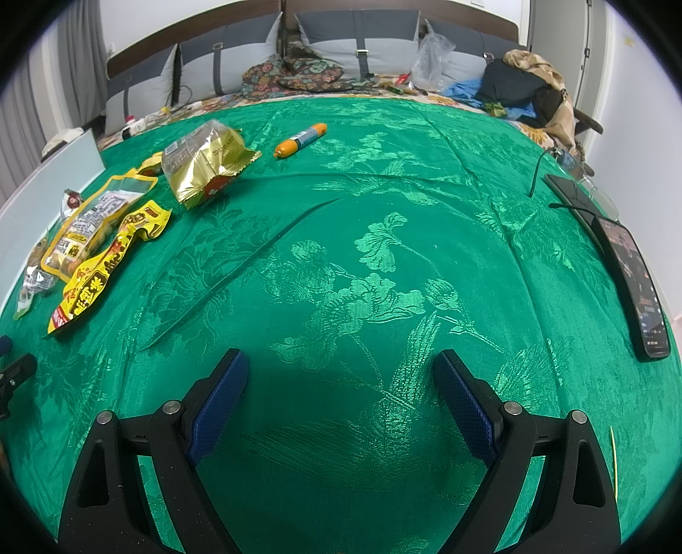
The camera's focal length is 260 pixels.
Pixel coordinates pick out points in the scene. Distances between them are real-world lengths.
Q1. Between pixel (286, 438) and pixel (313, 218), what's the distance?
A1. Roughly 5.6 inches

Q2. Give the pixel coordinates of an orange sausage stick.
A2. (301, 139)

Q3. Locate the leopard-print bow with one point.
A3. Not in view

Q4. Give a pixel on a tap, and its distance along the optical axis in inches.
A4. Tap not found

